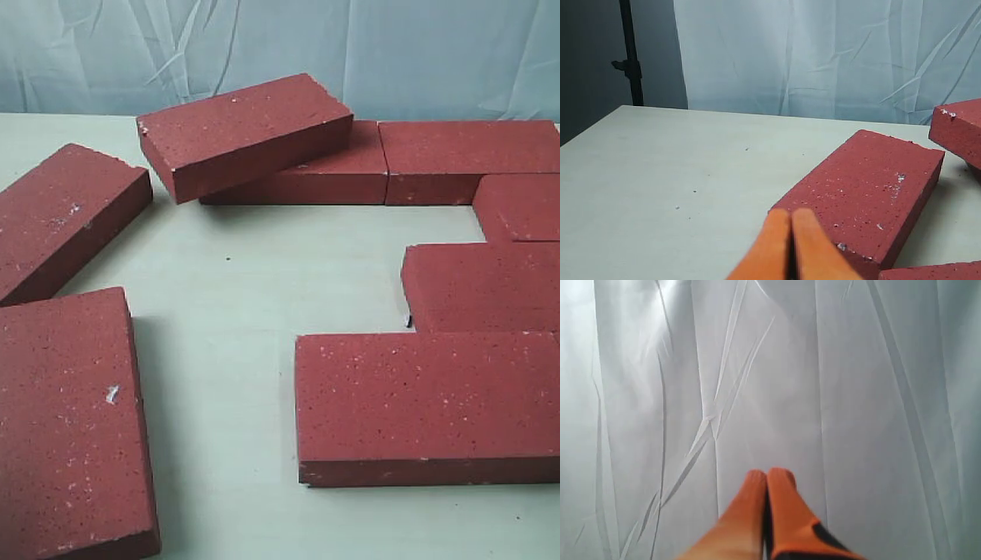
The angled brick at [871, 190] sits 301 millimetres from the gripper's fingertips.
